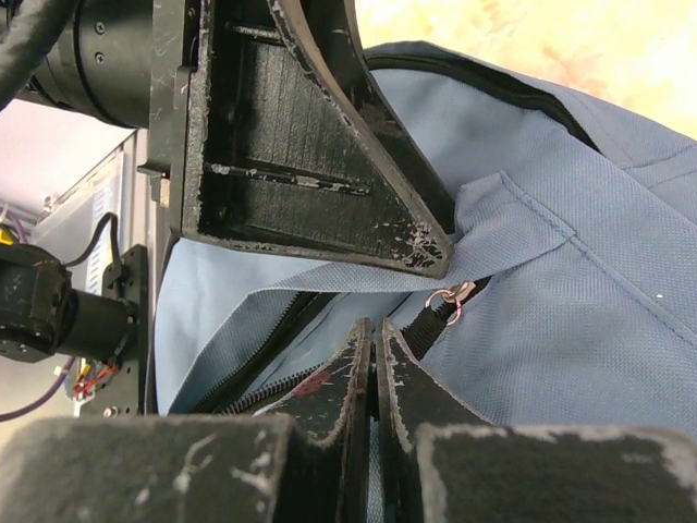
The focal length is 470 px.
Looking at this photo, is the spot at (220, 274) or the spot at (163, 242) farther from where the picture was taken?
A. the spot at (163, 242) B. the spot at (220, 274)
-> A.
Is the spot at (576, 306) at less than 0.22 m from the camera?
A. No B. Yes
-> B.
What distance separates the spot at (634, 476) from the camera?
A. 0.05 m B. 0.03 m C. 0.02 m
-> B.
